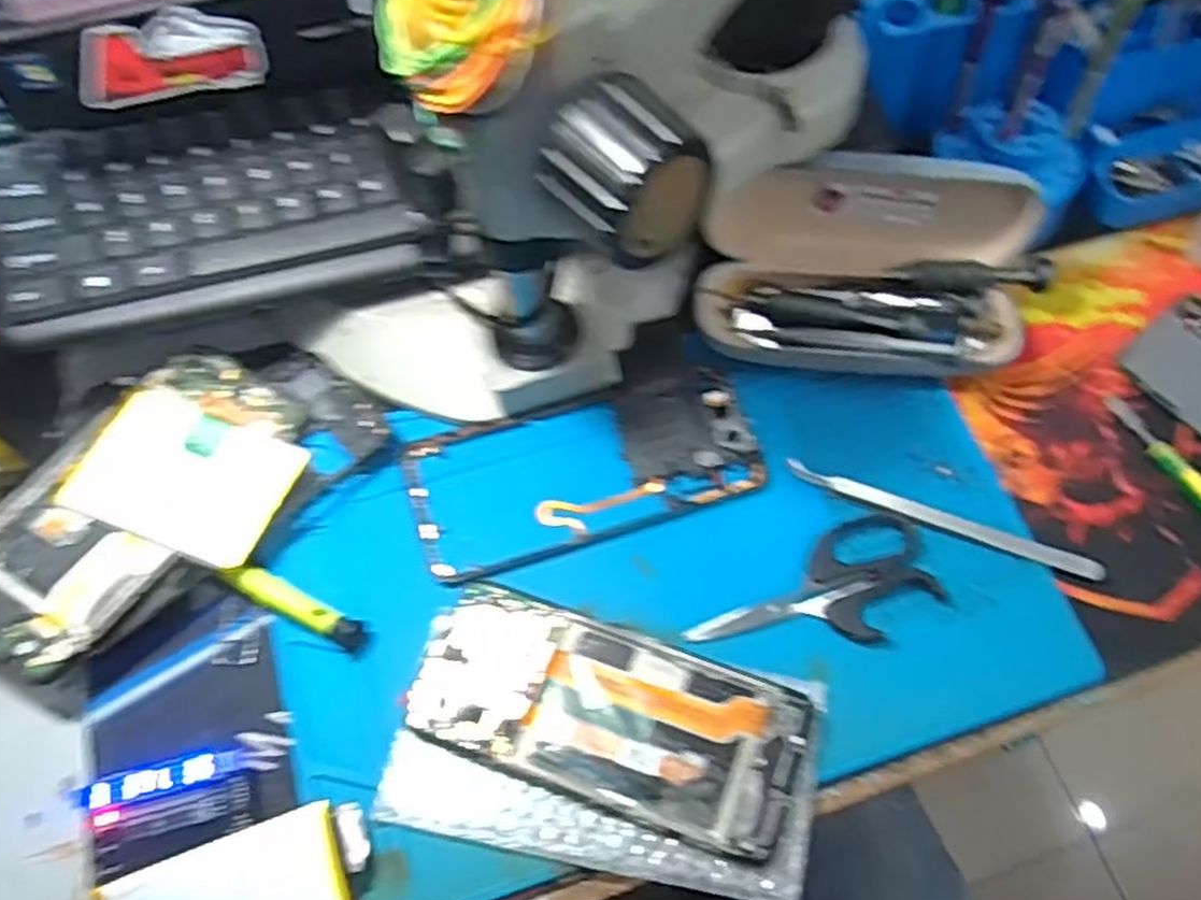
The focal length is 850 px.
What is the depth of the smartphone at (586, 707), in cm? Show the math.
Opposite edges: (423, 655), (800, 787)
Real size across the view ~ 16.7 cm
Apparent size = sqrt((800 - 423)**2 + (787 - 655)**2) = 399 px
Distance from the camera = focal length * real size / apparent size = 850 * 16.7 / 399 = 35.6 cm
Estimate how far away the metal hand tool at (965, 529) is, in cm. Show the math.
Opposite edges: (790, 471), (1105, 576)
Real size across the view ~ 15.7 cm
Apparent size = sqrt((1105 - 790)**2 + (576 - 471)**2) = 332 px
Distance from the camera = focal length * real size / apparent size = 850 * 15.7 / 332 = 40.2 cm
